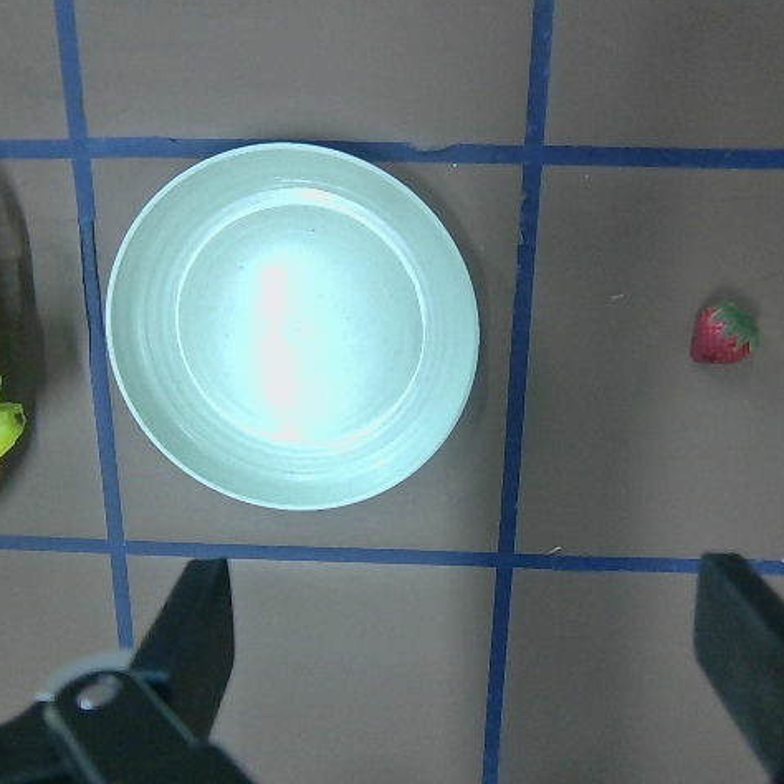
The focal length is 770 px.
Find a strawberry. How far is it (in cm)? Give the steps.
Position in the image: (726, 333)
Endpoints: (724, 301), (724, 363)
Apparent size = 363 - 301 = 62 px
True size ≈ 3.4 cm
Depth = focal length · true size / apparent size = 770 · 3.4 / 62 = 42.2 cm
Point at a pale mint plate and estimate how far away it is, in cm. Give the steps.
Position in the image: (291, 311)
Endpoints: (106, 326), (477, 326)
Apparent size = 477 - 106 = 371 px
True size ≈ 19.6 cm
Depth = focal length · true size / apparent size = 770 · 19.6 / 371 = 40.7 cm
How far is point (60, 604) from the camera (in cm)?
49.0
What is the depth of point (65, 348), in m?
0.440
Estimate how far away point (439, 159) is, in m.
0.402
